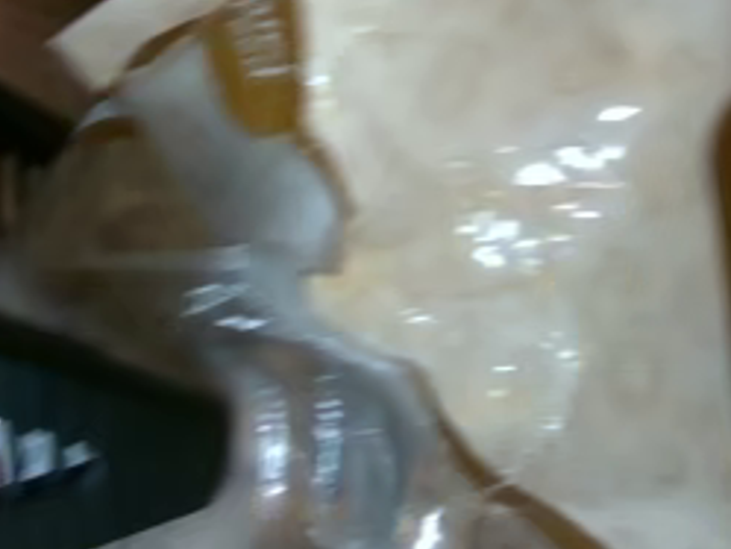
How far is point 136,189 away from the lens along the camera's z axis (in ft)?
0.44

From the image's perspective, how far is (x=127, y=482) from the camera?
117mm

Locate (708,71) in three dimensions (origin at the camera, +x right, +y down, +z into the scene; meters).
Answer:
(0.033, -0.019, 0.090)

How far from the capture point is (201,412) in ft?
0.38

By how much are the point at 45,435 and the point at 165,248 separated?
0.100 feet

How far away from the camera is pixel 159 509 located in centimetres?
12.0

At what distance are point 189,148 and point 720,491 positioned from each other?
3.12 inches

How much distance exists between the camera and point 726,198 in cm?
9.0

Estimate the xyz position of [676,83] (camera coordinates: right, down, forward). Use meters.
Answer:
(0.031, -0.019, 0.092)

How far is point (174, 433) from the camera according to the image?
0.383 feet

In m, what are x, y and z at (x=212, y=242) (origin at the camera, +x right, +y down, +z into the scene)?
(-0.020, -0.004, 0.128)

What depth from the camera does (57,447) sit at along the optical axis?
11.5cm

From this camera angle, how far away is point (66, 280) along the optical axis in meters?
0.14

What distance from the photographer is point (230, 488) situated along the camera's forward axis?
126 millimetres
